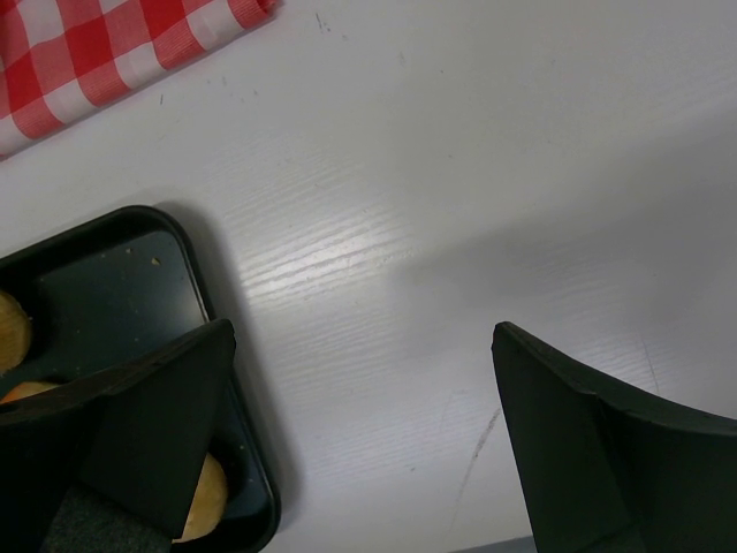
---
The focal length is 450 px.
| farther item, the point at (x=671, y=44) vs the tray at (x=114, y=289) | tray at (x=114, y=289) |
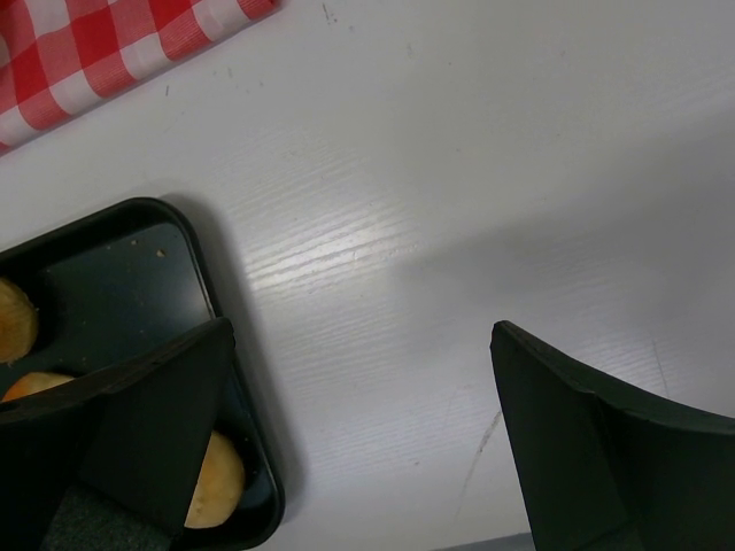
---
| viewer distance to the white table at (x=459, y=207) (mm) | 260 |
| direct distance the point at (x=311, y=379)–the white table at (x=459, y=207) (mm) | 144 |
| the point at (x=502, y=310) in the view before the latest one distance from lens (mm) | 263 |
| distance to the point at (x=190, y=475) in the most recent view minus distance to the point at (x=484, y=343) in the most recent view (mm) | -149 |
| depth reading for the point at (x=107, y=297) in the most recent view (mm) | 317 |
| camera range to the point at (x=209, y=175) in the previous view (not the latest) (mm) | 292 |
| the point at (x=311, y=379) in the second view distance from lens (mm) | 293 |
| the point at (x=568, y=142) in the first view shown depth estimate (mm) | 246 |
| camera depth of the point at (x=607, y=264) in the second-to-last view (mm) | 249 |
